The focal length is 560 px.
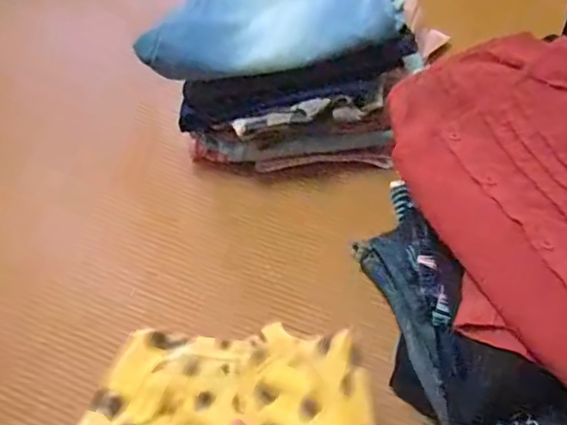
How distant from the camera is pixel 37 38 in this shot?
941 mm

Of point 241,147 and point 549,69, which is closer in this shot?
point 549,69

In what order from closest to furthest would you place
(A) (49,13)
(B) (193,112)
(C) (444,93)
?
(C) (444,93)
(B) (193,112)
(A) (49,13)

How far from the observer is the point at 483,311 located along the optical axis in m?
0.387

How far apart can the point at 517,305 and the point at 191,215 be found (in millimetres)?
446

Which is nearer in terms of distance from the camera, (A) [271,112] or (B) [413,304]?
(B) [413,304]

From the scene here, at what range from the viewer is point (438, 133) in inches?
18.74

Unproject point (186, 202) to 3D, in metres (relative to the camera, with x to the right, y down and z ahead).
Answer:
(-0.110, -0.011, 0.723)

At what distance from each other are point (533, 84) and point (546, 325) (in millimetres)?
223

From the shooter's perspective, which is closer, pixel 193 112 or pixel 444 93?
pixel 444 93

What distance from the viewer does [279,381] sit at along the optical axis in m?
0.512

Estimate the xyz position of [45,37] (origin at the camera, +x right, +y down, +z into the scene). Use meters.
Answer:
(-0.339, -0.259, 0.945)

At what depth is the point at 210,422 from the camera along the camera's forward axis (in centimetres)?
54.0

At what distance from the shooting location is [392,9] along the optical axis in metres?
0.576

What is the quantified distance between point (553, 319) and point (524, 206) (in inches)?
4.00

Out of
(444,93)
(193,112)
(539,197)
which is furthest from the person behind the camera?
(193,112)

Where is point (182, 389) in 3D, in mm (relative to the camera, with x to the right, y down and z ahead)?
(-89, 166, 555)

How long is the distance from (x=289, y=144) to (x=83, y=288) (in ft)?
0.922

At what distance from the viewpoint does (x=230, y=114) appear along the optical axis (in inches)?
26.25

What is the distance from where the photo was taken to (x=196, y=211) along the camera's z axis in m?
0.726

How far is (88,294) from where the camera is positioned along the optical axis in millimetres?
691

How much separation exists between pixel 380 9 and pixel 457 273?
300 millimetres

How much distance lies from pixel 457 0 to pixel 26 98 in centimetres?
66.3
